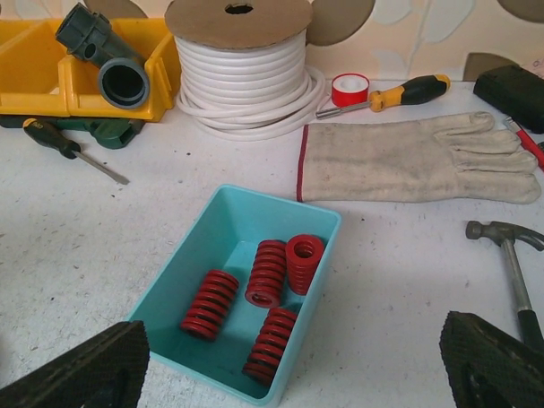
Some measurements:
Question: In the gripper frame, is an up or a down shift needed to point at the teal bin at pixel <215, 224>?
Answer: down

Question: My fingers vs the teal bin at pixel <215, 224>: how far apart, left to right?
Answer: left: 6.3 centimetres

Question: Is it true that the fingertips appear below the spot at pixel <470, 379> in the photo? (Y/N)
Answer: N

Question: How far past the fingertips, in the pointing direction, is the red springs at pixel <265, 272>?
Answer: about 16.2 centimetres

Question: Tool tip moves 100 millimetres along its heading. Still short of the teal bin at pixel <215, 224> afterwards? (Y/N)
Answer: Y

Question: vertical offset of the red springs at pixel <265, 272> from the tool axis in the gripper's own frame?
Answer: down: 9.8 centimetres

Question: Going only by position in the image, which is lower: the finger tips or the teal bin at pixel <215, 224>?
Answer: the finger tips

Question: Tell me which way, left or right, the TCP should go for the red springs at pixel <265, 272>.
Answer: left

